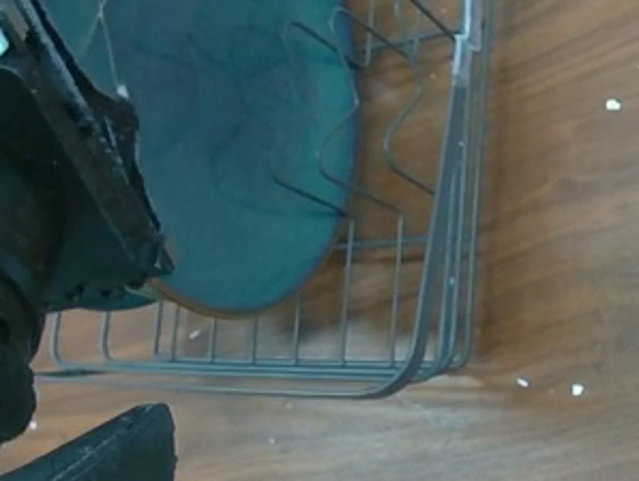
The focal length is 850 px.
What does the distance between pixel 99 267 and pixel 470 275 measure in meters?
0.219

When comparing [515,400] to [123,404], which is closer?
[515,400]

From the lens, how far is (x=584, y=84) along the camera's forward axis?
16.26 inches

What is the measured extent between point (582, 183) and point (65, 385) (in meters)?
0.366

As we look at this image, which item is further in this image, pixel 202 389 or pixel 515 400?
pixel 202 389

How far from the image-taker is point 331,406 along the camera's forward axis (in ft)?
1.487

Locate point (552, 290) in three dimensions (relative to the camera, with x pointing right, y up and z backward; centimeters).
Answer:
(11.2, -2.4, -39.7)

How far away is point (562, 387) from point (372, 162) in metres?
0.168

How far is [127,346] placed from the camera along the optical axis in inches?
21.74

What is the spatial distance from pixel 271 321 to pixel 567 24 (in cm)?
22.7

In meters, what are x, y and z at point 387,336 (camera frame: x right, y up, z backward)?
(0.036, -0.051, -0.444)

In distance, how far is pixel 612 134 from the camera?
39.8 cm

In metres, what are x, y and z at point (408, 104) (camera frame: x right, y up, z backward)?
(0.050, 0.074, -0.470)

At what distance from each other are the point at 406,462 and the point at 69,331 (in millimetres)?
274

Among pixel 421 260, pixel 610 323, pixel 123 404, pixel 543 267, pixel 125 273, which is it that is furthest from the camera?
pixel 123 404

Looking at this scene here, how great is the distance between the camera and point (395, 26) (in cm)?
48.8

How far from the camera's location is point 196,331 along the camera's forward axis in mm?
521

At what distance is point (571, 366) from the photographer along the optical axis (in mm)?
382

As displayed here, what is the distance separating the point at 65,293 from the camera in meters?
0.259

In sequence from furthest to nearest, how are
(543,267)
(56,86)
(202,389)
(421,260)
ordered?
(202,389) > (421,260) > (543,267) > (56,86)

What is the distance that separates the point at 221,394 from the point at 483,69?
0.773 feet

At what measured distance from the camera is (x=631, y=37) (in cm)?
40.5

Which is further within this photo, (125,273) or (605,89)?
(605,89)
